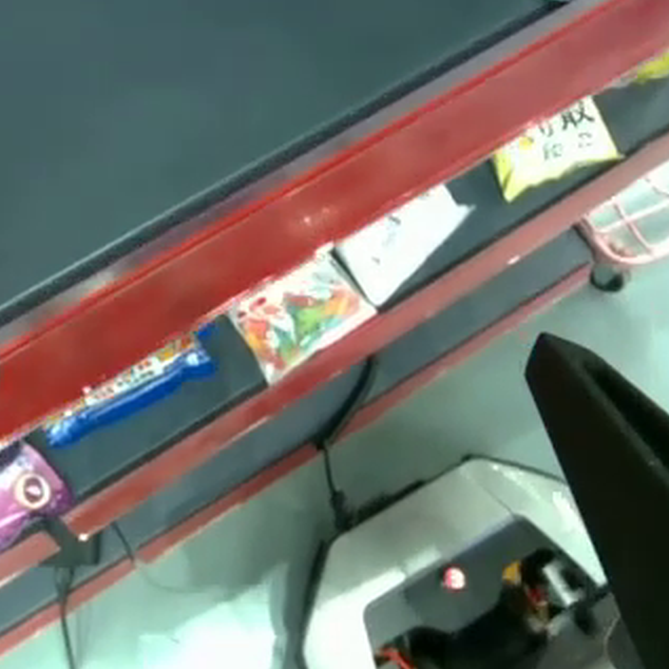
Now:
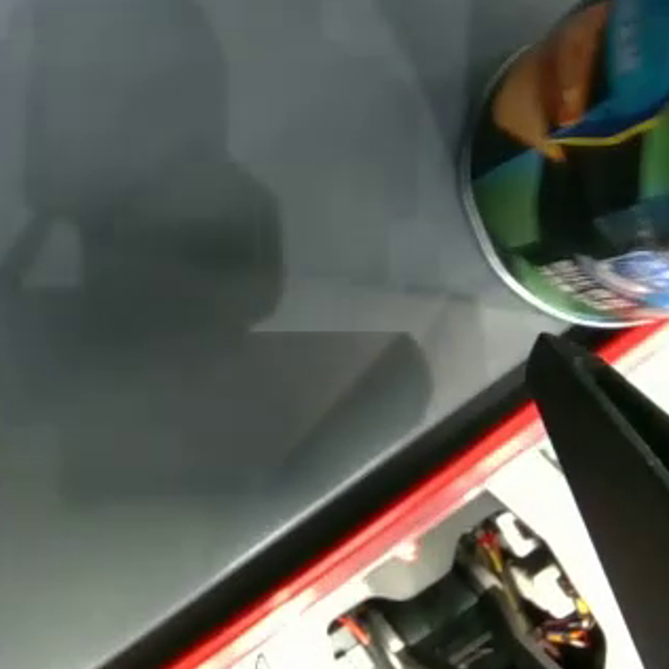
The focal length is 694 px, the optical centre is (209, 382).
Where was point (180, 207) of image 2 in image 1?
out of view
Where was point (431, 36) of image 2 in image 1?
out of view
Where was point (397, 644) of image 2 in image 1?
out of view
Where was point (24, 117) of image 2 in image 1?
out of view
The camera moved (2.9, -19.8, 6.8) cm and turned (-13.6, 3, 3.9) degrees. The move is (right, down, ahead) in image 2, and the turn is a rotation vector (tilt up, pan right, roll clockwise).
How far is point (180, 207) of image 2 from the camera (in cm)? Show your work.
Same point in image 1: out of view, so can't triangulate
Depth ~ 15.5 cm
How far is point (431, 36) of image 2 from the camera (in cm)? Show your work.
Same point in image 1: out of view, so can't triangulate
Depth ~ 15.6 cm
